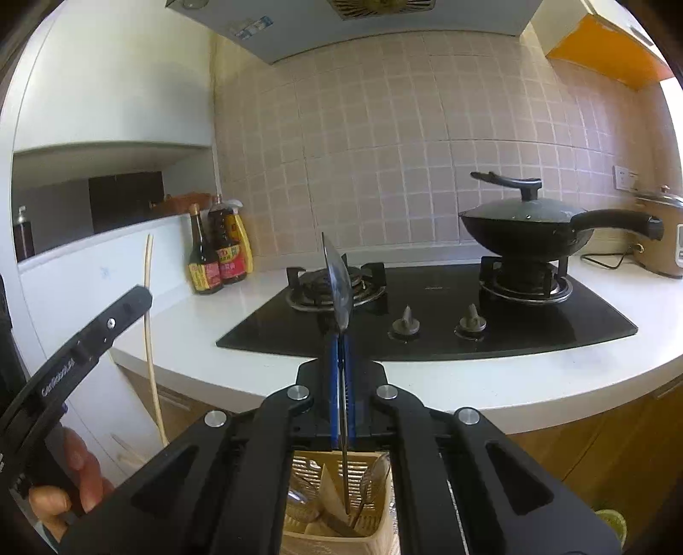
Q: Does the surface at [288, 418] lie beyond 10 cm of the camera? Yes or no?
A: no
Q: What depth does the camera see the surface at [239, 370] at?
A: 33.5 cm
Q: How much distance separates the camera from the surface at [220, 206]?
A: 74.8 cm
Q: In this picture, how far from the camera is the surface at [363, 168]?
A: 73.1 cm
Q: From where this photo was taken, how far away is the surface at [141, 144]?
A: 53.5 cm
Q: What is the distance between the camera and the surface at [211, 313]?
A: 56.1 cm
